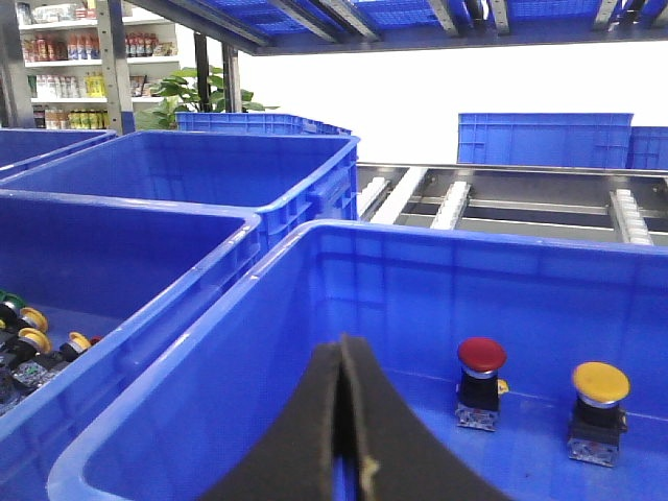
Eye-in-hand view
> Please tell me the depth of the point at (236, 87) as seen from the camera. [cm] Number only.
211.8
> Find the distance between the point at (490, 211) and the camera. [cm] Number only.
108.6
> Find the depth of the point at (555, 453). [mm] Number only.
427
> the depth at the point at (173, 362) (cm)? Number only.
31.3
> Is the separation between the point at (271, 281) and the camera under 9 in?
no
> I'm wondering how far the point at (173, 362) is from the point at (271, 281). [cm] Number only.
12.3
